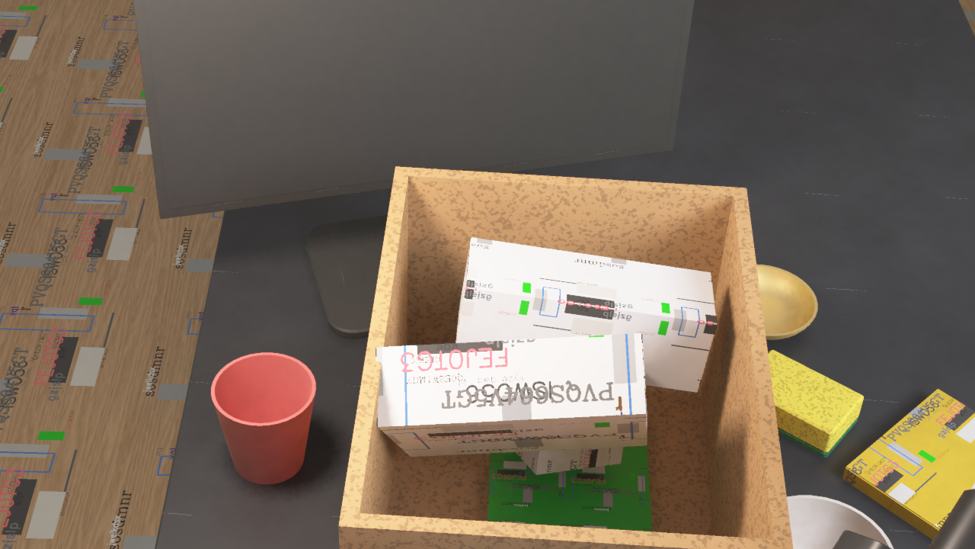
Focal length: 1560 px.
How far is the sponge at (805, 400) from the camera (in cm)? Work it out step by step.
True size ≈ 6.8 cm
Opposite edges: (787, 437), (819, 373)
Size in the image = √((819 - 787)² + (437 - 373)²) = 72 px
Depth = focal length · true size / size in the image = 1560 · 6.8 / 72 = 147.3 cm
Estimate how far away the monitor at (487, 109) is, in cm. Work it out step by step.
True size ≈ 50.9 cm
Opposite edges: (146, 109), (678, 109)
Size in the image = 678 - 146 = 532 px
Depth = focal length · true size / size in the image = 1560 · 50.9 / 532 = 149.3 cm
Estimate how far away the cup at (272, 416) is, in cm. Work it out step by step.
True size ≈ 11.0 cm
Opposite edges: (251, 354), (292, 475)
Size in the image = √((292 - 251)² + (475 - 354)²) = 128 px
Depth = focal length · true size / size in the image = 1560 · 11.0 / 128 = 134.1 cm
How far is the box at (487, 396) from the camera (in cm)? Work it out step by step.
True size ≈ 19.5 cm
Opposite edges: (378, 402), (645, 389)
Size in the image = √((645 - 378)² + (402 - 389)²) = 267 px
Depth = focal length · true size / size in the image = 1560 · 19.5 / 267 = 113.9 cm
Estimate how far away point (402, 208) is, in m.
1.288
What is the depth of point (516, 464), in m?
1.351
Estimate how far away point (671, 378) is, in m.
1.277
